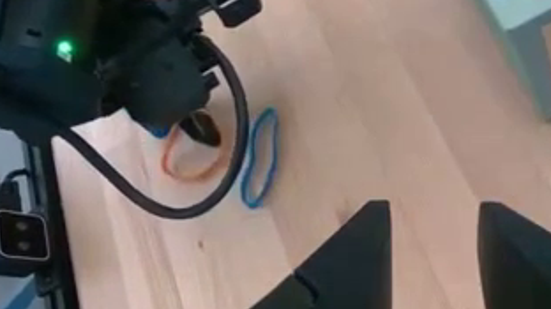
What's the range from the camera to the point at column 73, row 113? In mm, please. roughly 308 mm
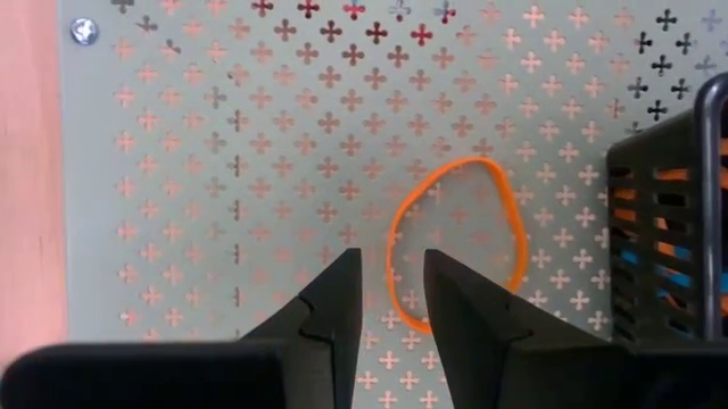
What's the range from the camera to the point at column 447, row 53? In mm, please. roughly 131 mm
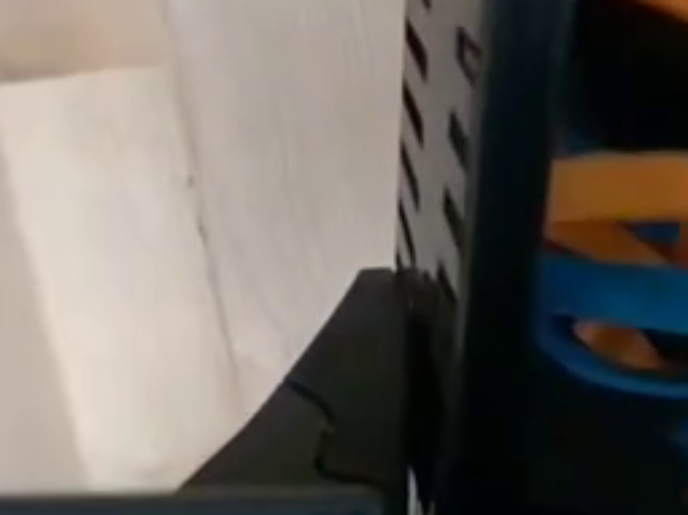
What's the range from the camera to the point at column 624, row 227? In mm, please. roughly 94 mm
